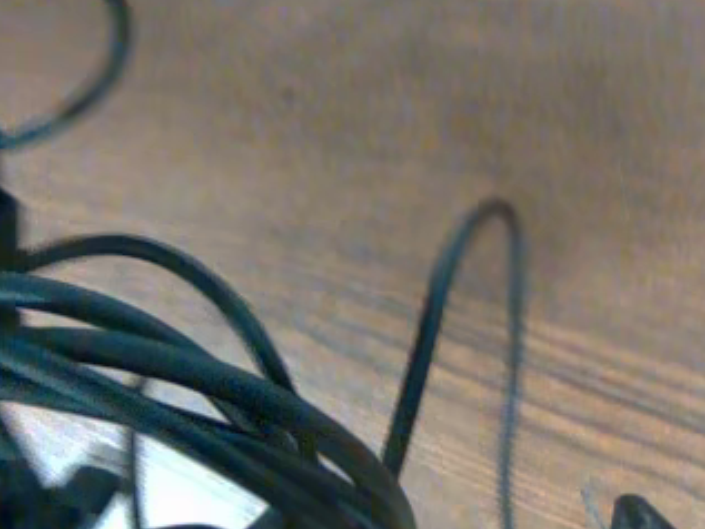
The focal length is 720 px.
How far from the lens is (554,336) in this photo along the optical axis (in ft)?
0.811

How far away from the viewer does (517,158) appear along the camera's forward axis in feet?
0.896

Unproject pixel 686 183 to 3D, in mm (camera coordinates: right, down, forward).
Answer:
(116, -28, 236)

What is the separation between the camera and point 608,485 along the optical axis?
22.5 cm

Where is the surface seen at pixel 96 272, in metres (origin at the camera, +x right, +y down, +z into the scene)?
(-0.122, 0.004, 0.376)

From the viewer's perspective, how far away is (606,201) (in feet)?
0.821

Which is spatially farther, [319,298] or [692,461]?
[319,298]

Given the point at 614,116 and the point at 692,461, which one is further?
the point at 614,116

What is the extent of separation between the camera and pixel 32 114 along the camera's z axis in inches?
17.30

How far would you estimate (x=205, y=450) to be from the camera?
0.096 metres

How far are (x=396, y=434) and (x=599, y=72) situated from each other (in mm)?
157

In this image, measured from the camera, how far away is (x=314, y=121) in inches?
13.00

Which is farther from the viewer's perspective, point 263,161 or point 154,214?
point 154,214

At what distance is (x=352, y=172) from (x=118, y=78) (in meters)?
0.168

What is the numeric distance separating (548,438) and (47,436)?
24.1 centimetres

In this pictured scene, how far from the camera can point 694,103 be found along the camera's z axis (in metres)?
0.242

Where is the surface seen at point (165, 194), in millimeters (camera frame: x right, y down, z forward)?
(-88, -34, 367)

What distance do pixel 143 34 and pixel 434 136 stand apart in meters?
0.196

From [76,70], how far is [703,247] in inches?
13.85

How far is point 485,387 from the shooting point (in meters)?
0.256

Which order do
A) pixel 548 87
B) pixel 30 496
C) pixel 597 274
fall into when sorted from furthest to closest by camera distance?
pixel 548 87, pixel 597 274, pixel 30 496

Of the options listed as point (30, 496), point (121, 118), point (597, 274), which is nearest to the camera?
point (30, 496)

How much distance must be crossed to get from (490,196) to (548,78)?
0.052 metres
